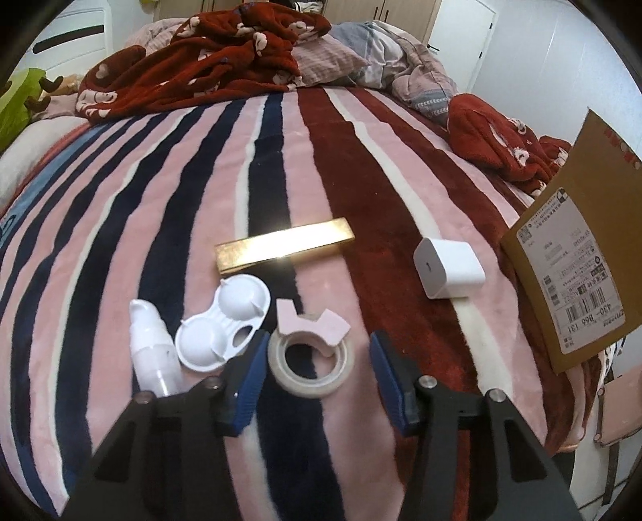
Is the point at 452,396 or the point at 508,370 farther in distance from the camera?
the point at 508,370

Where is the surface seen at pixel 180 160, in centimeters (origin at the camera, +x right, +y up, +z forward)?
(-15.3, 12.2, 21.7)

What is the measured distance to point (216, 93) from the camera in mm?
372

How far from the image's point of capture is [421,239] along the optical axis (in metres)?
0.19

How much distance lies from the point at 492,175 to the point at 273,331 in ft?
1.45

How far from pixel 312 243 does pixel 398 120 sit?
44.1 centimetres

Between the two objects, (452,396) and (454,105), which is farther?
(454,105)

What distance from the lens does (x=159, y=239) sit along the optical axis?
15.0 cm

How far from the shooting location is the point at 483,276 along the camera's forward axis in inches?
5.97

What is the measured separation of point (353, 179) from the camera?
22.6cm

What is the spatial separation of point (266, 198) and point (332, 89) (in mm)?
573

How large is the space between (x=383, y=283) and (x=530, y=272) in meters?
0.16

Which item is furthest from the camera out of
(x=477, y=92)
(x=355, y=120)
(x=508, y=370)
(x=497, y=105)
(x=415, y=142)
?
(x=477, y=92)

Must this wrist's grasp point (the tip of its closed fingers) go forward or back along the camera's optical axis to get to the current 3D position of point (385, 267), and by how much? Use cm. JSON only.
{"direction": "forward", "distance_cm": 3.7}

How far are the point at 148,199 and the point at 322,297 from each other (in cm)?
17.6

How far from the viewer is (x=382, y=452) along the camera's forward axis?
3.84 inches

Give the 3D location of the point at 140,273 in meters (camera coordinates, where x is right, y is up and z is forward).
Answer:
(-0.119, -0.001, 0.131)

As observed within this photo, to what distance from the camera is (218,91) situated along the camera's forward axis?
14.72 inches

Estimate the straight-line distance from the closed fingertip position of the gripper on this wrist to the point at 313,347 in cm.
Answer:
1.1

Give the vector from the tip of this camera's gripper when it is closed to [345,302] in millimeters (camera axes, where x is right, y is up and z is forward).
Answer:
(15, 16, 16)

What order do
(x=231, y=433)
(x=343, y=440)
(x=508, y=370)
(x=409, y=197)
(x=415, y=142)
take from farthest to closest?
(x=415, y=142)
(x=409, y=197)
(x=508, y=370)
(x=343, y=440)
(x=231, y=433)

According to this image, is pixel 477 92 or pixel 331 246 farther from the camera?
pixel 477 92

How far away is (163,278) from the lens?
133 mm

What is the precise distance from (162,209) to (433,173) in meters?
0.31

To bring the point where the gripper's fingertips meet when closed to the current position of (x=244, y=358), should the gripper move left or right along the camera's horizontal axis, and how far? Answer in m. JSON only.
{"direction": "left", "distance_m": 0.030}

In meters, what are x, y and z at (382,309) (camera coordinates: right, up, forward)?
(0.038, -0.023, 0.147)

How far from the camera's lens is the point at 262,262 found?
0.14 meters
